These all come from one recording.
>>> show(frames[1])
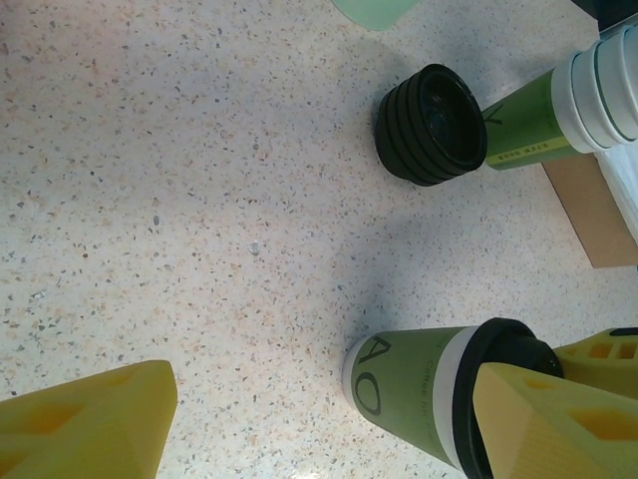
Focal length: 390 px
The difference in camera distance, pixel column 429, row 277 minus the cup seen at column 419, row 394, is 14 centimetres.
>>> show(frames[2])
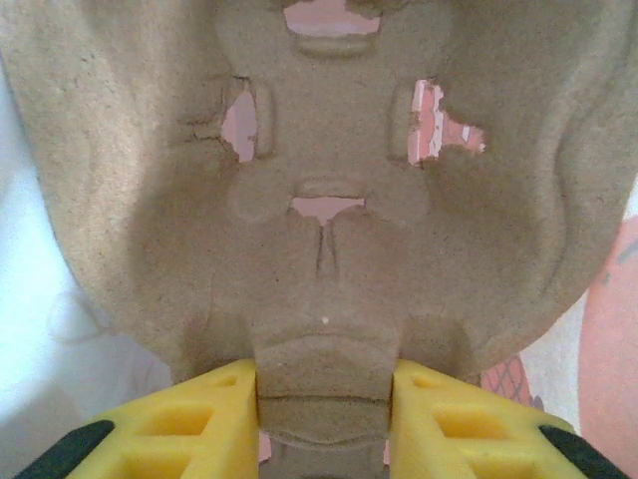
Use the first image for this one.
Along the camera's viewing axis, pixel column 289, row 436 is 25 centimetres out.
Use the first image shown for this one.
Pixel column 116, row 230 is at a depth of 21 centimetres.
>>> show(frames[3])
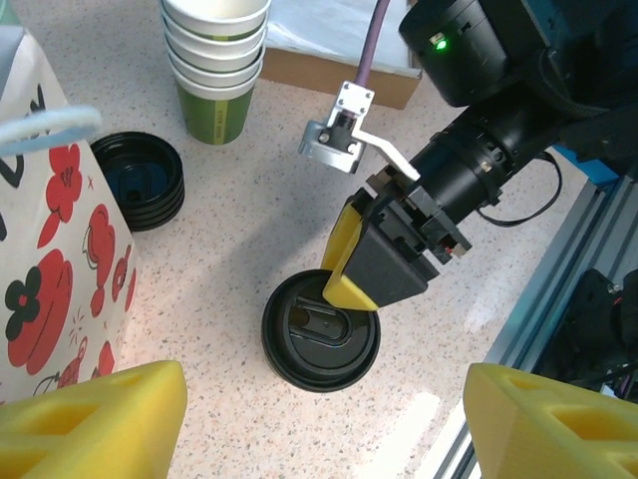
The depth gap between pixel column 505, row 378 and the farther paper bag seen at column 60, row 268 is 11 centimetres.
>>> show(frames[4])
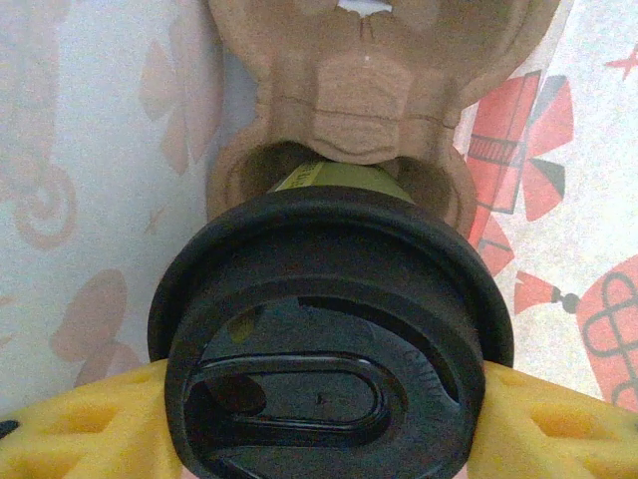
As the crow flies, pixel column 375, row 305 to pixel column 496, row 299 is 3 centimetres.
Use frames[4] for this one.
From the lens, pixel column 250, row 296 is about 7 centimetres away.
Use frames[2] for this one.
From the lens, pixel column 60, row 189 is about 7 centimetres away.
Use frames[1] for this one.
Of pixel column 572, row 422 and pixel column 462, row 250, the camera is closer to pixel column 572, row 422.
